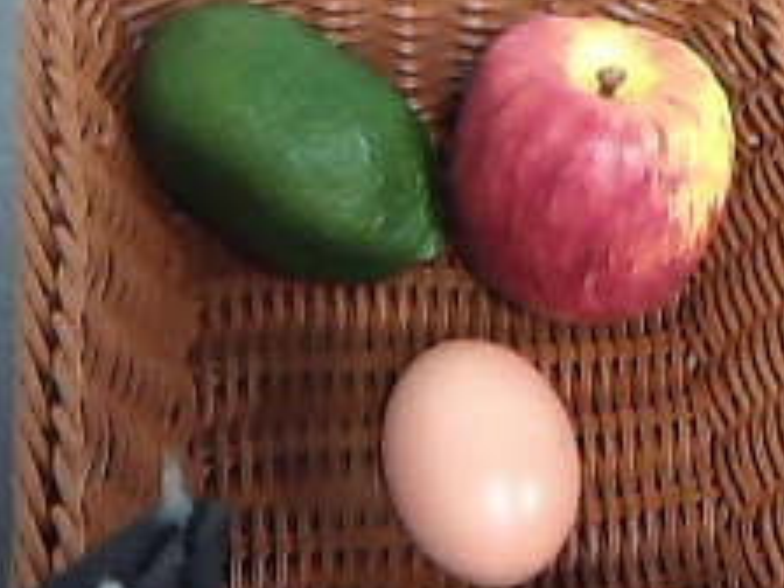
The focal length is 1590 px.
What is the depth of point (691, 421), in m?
0.41
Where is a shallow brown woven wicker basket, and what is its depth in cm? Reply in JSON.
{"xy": [768, 460], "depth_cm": 39.4}
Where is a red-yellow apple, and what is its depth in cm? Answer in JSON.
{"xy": [596, 124], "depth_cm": 36.9}
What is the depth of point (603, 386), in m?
0.41
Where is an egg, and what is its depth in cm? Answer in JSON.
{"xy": [481, 439], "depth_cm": 35.2}
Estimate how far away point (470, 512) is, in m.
0.34
